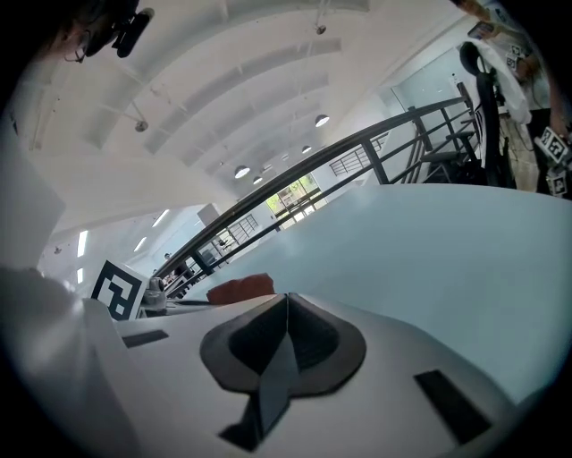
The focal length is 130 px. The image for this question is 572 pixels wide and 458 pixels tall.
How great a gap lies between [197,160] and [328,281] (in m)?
5.080

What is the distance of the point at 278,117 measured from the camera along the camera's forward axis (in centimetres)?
390.3

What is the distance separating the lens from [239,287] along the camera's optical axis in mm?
195

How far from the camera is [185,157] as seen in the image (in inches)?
125.29

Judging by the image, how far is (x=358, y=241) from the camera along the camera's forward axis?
0.255m

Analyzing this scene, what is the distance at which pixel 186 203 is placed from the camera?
3.503m

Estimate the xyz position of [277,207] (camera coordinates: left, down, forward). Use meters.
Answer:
(0.520, -1.201, 6.914)

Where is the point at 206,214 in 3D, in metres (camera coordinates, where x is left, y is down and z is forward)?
(3.468, -0.683, 5.228)

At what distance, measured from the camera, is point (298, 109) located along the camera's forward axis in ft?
12.803

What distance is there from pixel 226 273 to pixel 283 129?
5.789m

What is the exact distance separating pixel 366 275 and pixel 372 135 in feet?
3.275

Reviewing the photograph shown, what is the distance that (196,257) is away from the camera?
2.831 ft

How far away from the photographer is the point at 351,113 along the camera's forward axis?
142.63 inches

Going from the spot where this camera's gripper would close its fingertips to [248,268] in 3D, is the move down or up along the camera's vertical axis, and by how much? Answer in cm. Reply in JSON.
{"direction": "down", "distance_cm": 9.7}

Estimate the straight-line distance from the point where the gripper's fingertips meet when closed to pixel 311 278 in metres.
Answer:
0.151

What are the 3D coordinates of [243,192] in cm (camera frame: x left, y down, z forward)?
(219.8, -187.4, 644.5)

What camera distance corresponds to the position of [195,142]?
2969 millimetres

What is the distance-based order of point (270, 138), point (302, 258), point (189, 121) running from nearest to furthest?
point (302, 258), point (189, 121), point (270, 138)

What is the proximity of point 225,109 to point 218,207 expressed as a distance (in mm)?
3672

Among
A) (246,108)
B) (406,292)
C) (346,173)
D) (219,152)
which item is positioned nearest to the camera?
(406,292)

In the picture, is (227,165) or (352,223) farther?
(227,165)

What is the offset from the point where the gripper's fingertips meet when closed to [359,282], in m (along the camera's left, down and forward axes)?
(-0.109, 0.020, 0.065)

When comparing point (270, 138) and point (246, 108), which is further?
point (270, 138)

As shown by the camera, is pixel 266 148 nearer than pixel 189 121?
No

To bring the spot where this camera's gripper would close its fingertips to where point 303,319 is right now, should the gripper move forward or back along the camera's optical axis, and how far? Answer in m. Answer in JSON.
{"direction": "back", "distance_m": 0.021}

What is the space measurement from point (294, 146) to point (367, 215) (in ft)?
22.649

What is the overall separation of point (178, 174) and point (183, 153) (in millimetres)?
649
